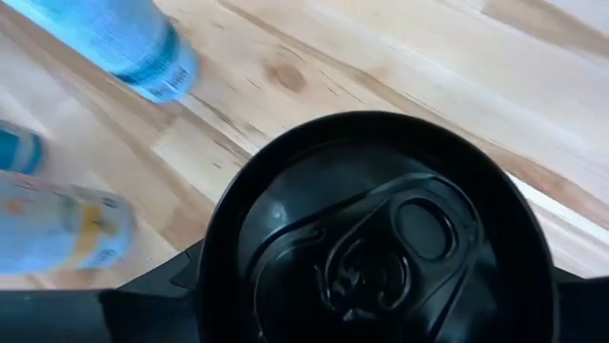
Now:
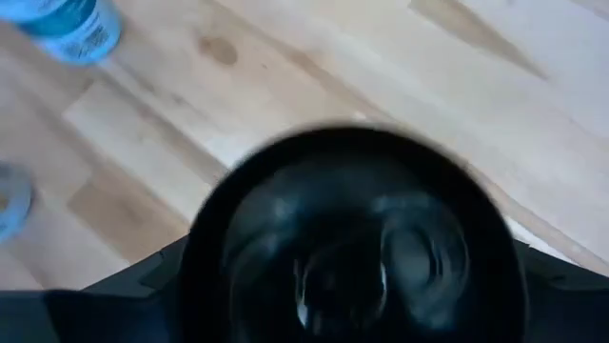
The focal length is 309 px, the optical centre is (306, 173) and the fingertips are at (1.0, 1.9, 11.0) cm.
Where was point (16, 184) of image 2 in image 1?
[120, 213]
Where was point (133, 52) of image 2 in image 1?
[209, 87]
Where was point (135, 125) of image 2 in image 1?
[212, 154]
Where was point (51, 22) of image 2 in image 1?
[140, 68]
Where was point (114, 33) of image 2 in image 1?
[192, 72]
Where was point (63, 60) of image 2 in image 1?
[149, 99]
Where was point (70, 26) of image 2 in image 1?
[155, 69]
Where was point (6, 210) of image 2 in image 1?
[115, 236]
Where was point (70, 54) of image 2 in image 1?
[155, 94]
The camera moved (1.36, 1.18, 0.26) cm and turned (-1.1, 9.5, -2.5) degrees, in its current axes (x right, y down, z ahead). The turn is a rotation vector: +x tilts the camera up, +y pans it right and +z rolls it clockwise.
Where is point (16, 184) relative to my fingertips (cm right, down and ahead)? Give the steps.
Same point in image 1: (120, 213)
Lens distortion: small
Without the rotation = (120, 213) rotated by (1.1, -9.5, 2.5) degrees = (40, 201)
Shift in x = 40 - 16 = 24 px
Pixels from centre = 40 - 306 = -266 px
Depth = (focal length × move right - pixels from centre × move ahead) / shift = (309 × 1.36 - (-266) × 0.26) / 24 = (420.24 - (-69.16)) / 24 = 489.4 / 24 = 20.4 cm
Right of the camera ≈ -19.4 cm
Down from the camera ≈ 0.7 cm
From the fingertips = (right, down, depth) - fingertips = (-19.4, 0.7, 20.4) - (1.0, 1.9, 11.0) = (-20.4, -1.2, 9.4) cm
Between the fingers? no
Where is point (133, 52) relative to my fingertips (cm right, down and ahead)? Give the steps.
Same point in image 1: (209, 87)
Lens distortion: small
Without the rotation = (209, 87) rotated by (1.1, -9.5, 2.5) degrees = (153, 69)
Shift in x = 153 - 133 = 20 px
Pixels from centre = 153 - 306 = -153 px
Depth = (focal length × move right - pixels from centre × move ahead) / shift = (309 × 1.36 - (-153) × 0.26) / 20 = (420.24 - (-39.78)) / 20 = 460.02 / 20 = 23.0 cm
Right of the camera ≈ -13.0 cm
Down from the camera ≈ -9.1 cm
From the fingertips = (right, down, depth) - fingertips = (-13.0, -9.1, 23.0) - (1.0, 1.9, 11.0) = (-14.0, -11.0, 12.0) cm
Between the fingers? no
